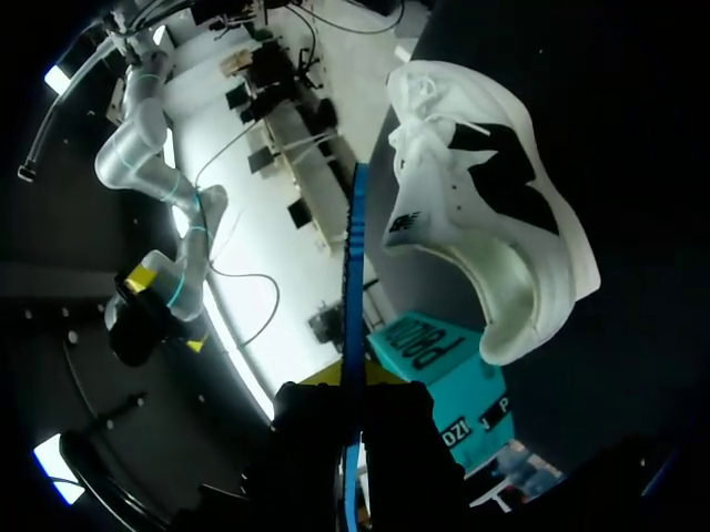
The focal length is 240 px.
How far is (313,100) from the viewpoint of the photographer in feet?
8.86

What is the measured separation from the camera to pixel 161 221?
2.58 metres

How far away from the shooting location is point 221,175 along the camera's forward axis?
3.02 m

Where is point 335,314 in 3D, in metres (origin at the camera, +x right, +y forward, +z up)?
(-0.240, 2.817, -0.516)

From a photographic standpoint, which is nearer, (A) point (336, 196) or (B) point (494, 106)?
(B) point (494, 106)

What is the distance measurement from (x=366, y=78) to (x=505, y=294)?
2.01 m

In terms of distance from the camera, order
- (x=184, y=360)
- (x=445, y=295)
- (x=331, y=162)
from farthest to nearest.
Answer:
1. (x=331, y=162)
2. (x=184, y=360)
3. (x=445, y=295)

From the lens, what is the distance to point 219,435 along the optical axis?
85.72 inches

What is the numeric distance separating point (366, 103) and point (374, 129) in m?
0.26

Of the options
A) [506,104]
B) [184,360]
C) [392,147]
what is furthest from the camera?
[184,360]

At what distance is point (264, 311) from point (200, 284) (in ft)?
9.20

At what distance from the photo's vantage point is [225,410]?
2549 millimetres

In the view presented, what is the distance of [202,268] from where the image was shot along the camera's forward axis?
0.49 meters

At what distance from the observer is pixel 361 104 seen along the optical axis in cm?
174.2

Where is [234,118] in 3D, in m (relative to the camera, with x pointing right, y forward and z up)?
(-2.105, 3.035, 2.686)

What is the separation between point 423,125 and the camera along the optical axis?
5.65 inches

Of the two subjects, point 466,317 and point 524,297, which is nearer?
point 524,297

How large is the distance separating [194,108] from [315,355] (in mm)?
5097

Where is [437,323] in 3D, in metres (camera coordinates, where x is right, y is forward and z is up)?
(0.191, 0.513, -0.119)

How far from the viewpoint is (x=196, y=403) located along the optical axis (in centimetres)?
218.3

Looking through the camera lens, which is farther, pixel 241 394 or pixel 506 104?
pixel 241 394

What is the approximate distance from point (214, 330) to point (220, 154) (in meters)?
2.74

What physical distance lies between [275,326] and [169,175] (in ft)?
9.50
